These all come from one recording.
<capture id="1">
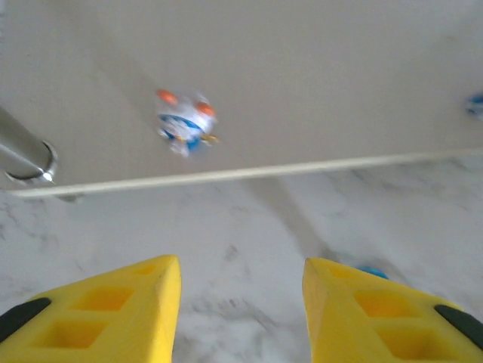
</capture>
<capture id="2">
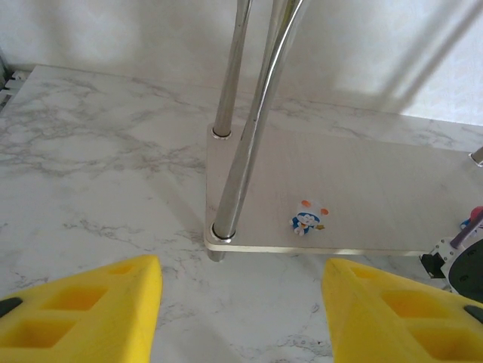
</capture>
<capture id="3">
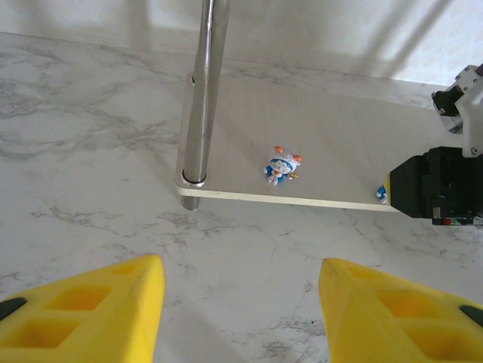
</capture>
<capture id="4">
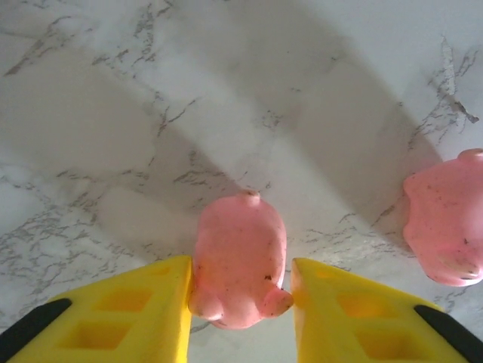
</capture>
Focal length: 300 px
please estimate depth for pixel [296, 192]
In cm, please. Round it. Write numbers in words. Eleven centimetres
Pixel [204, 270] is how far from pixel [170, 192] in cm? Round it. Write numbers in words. Three centimetres
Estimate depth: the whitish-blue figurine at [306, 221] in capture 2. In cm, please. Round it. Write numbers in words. Thirty-four centimetres
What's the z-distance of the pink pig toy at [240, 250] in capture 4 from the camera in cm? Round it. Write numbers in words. Nine centimetres
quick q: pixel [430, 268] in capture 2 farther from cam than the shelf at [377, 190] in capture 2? No
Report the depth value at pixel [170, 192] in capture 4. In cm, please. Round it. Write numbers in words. Eleven centimetres
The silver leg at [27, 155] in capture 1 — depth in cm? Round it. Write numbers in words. Sixteen centimetres
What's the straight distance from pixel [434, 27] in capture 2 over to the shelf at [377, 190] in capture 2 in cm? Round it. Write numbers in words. Thirty-four centimetres
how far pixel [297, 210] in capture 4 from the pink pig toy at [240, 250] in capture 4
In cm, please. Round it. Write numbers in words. Three centimetres
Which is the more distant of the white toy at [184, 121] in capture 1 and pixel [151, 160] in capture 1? Pixel [151, 160] in capture 1
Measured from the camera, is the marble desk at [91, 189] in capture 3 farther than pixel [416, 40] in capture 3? No
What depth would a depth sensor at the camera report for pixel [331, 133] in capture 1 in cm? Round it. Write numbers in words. Twenty-three centimetres
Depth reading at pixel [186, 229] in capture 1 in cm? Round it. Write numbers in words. Twenty-five centimetres
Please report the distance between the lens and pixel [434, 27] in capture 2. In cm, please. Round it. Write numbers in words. Fifty-three centimetres
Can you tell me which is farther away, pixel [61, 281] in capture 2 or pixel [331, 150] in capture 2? Pixel [331, 150] in capture 2
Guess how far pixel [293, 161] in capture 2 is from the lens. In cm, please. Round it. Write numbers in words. Forty-three centimetres
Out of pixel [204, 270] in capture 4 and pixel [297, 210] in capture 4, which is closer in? Pixel [204, 270] in capture 4
